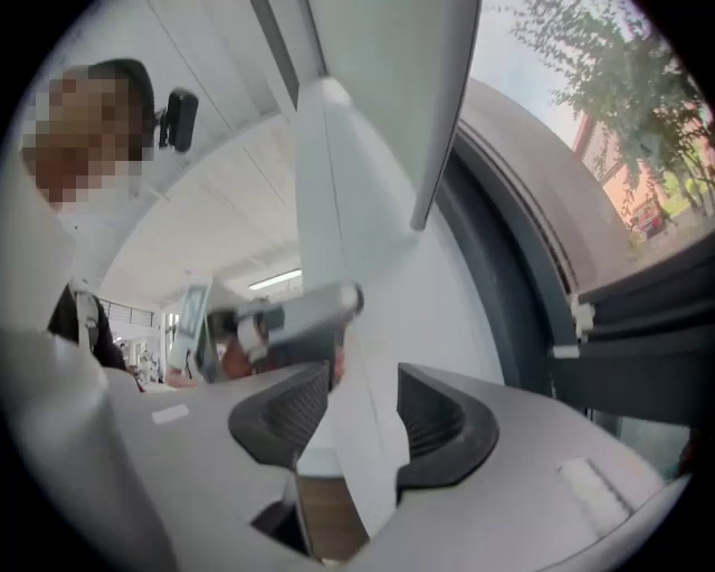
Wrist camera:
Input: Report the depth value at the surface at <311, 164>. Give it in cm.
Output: 30.6 centimetres
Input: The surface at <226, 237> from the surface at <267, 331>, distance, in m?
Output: 2.895 metres
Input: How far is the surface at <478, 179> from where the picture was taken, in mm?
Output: 176 millimetres
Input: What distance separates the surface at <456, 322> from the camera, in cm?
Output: 18.7 centimetres
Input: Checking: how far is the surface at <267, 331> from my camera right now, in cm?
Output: 11.4 centimetres
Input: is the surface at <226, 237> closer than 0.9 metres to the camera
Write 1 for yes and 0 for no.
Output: 0
